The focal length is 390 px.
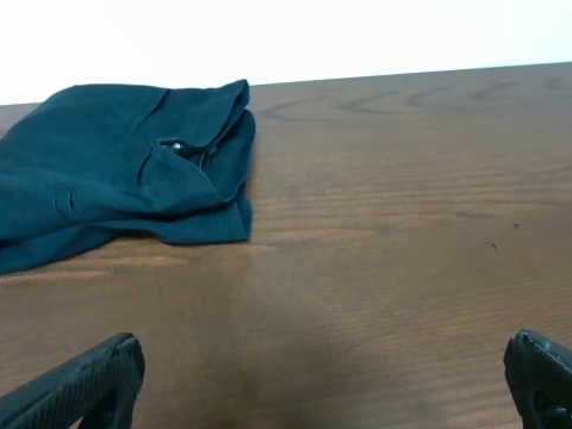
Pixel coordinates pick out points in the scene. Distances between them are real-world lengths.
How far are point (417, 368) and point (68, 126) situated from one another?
374 millimetres

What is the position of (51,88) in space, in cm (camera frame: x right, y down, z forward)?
(-31.7, -17.2, 56.0)

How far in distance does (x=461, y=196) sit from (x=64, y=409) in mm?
367

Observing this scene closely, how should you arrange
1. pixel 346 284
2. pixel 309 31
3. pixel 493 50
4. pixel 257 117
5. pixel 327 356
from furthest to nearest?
pixel 493 50
pixel 309 31
pixel 257 117
pixel 346 284
pixel 327 356

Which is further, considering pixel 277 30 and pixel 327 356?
pixel 277 30

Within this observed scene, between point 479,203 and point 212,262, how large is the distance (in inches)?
9.99

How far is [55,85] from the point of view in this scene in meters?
0.557

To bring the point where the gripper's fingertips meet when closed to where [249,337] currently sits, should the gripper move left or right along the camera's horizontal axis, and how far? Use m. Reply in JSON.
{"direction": "left", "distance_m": 0.033}

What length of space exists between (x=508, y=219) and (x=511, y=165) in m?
0.099

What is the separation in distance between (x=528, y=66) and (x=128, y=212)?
66.9 centimetres

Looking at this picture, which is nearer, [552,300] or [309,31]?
[552,300]

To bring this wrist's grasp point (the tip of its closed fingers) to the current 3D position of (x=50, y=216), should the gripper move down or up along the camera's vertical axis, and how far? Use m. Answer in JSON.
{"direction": "up", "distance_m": 0.033}

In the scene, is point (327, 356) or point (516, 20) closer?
point (327, 356)

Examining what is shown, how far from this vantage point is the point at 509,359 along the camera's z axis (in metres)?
0.090

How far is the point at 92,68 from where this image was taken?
54.9 cm

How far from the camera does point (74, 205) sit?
292 millimetres

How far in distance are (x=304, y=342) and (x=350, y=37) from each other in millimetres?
469

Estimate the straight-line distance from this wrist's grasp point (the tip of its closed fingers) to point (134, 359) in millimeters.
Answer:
45

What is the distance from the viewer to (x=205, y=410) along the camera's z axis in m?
0.231

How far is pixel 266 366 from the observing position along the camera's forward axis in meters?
0.249

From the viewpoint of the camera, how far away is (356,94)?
21.75 inches

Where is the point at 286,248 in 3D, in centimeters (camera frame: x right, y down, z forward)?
(0.1, 2.9, 32.8)

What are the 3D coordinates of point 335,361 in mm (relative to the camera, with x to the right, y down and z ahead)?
(32, 95, 247)

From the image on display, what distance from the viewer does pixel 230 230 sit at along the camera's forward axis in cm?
32.1

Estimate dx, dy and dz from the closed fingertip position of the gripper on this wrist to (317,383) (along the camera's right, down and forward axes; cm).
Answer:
(1.1, 7.1, 14.3)

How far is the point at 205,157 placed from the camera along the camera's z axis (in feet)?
1.195

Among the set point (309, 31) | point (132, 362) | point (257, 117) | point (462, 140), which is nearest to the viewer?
point (132, 362)
